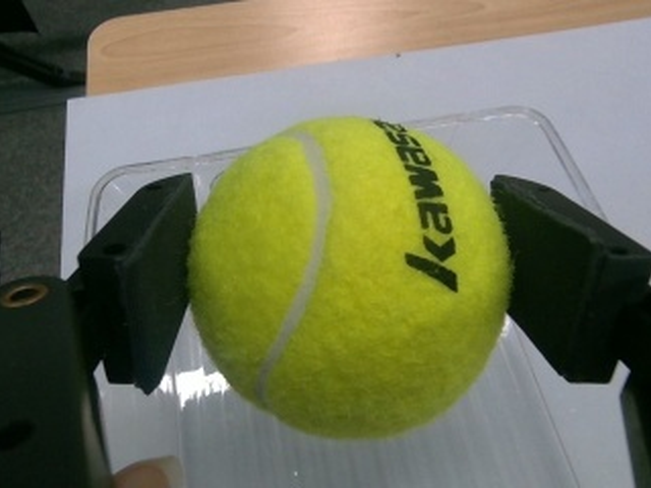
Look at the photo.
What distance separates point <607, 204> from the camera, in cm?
approx. 23.3 centimeters
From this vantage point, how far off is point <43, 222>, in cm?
approx. 98.0 centimeters
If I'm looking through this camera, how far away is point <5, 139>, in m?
approx. 1.076 meters
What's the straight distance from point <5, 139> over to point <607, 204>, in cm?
approx. 129.4 centimeters
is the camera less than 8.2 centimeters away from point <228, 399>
nope
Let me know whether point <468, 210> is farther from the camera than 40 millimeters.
yep
